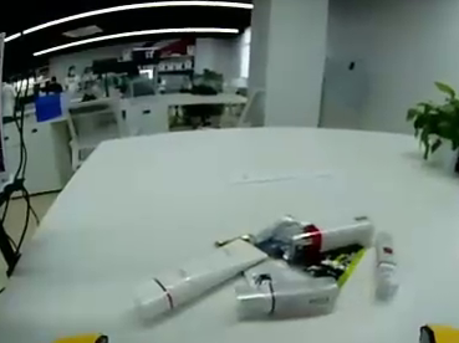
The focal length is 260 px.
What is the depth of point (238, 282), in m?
0.339
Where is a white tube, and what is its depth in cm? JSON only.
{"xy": [173, 288], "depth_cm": 28.4}
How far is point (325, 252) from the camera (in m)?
0.397
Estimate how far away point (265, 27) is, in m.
2.464
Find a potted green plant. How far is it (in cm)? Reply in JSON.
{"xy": [449, 129], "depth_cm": 77.4}
